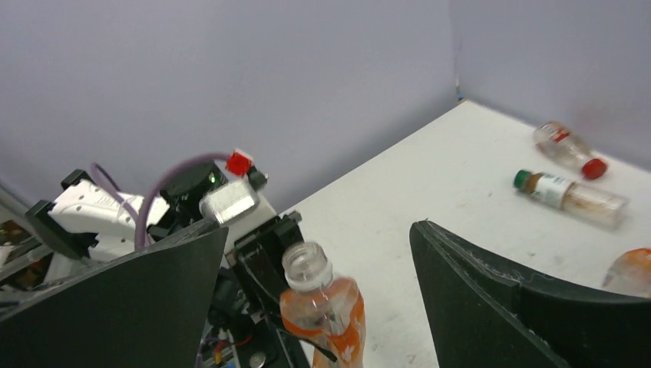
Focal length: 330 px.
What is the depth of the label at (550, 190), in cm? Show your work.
Real size ~ 5.3 cm
Edges: (545, 203), (557, 176)
Size in pixels = sqrt((557 - 545)**2 + (203 - 176)**2) = 30 px
Distance from the camera = focal length * real size / size in pixels = 330 * 5.3 / 30 = 58.3 cm
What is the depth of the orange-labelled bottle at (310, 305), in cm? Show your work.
Real size ~ 5.5 cm
Edges: (280, 305), (363, 305)
Size in pixels = 363 - 280 = 83 px
Distance from the camera = focal length * real size / size in pixels = 330 * 5.5 / 83 = 21.9 cm
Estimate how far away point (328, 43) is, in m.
0.745
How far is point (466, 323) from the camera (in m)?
0.093
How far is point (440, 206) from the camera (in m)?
0.710
